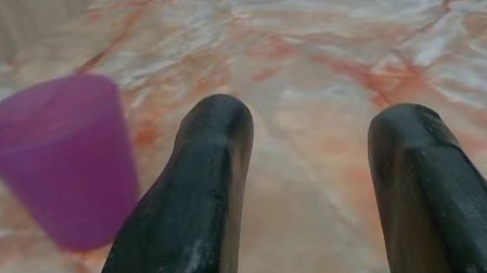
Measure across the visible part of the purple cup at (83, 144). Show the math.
Actual size ≈ 6.6 cm
Edges: (19, 199), (122, 112)
Size in the image = √((122 − 19)² + (199 − 112)²) = 135 px
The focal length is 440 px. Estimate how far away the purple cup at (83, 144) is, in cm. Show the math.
Depth = focal length × actual size / size in the image = 440 × 6.6 / 135 = 21.5 cm
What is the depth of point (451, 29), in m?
0.440
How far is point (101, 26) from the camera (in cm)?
62.0
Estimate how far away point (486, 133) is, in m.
0.287
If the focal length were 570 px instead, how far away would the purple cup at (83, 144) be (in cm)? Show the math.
Depth = focal length × actual size / size in the image = 570 × 6.6 / 135 = 27.9 cm
